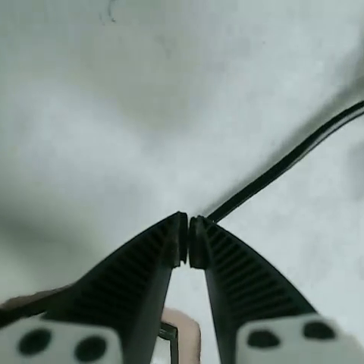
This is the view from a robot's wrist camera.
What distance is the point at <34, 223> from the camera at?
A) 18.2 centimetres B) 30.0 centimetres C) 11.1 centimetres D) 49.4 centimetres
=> A)
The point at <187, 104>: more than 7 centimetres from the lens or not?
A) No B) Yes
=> B)
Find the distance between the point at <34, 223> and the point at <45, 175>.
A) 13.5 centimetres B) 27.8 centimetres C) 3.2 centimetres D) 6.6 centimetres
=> C)
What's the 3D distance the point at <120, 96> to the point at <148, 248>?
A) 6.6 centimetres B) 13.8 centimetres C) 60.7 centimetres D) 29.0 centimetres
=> A)
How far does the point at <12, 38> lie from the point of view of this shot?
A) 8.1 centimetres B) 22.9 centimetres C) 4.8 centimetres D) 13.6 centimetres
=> D)
